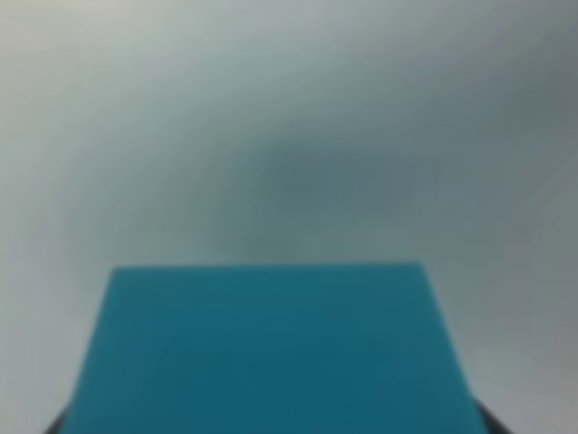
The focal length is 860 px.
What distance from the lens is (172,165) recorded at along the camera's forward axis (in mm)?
148

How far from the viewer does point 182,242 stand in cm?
15.5

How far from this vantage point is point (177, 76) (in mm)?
142

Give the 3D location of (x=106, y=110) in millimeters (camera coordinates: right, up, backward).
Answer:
(-31, 18, -144)

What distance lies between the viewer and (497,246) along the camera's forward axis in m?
0.156

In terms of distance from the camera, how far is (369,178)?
0.150 metres

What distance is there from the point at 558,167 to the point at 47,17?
0.088 metres

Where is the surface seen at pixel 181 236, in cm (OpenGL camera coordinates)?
(-1.9, -0.4, -15.4)

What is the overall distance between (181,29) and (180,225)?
0.035 meters

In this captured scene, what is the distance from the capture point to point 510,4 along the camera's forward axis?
14.0 centimetres

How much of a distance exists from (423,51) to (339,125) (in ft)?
0.059

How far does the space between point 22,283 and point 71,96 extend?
0.038 m

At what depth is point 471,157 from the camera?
0.487 feet

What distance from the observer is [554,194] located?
0.152 meters
